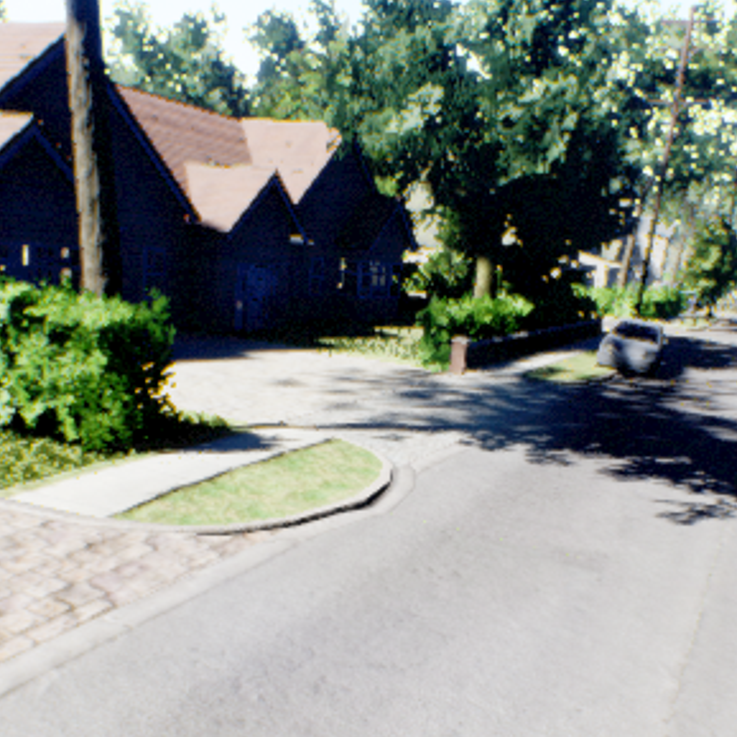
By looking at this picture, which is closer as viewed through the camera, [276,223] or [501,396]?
[501,396]

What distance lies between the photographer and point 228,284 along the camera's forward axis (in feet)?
92.8

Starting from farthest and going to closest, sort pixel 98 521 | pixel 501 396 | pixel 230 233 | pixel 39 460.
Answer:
pixel 230 233 > pixel 501 396 > pixel 39 460 > pixel 98 521

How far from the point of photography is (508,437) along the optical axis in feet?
51.9

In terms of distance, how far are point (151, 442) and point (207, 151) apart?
2241cm

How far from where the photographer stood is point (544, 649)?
705 cm

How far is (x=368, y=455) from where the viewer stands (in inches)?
518

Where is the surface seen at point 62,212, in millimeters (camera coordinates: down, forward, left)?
(-3735, 21787, 7696)

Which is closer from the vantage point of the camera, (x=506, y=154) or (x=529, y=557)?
(x=529, y=557)

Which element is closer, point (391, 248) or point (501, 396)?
point (501, 396)

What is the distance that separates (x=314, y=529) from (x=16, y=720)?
15.5 feet

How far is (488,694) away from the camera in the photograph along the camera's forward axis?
618 cm

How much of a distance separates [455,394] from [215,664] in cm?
1425

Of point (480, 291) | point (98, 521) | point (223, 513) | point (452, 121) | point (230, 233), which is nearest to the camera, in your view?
point (98, 521)

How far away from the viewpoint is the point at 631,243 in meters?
61.1

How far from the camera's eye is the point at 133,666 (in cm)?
615

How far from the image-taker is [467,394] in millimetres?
20146

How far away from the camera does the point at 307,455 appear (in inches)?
505

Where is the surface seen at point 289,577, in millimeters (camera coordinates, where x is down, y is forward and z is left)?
(2167, 8177, 815)

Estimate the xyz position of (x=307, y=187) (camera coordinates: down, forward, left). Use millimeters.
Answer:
(-6716, 33306, 2334)

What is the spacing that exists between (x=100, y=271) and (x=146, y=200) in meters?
13.8

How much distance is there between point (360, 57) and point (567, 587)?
26614 millimetres

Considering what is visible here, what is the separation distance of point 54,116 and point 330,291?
15.8 metres
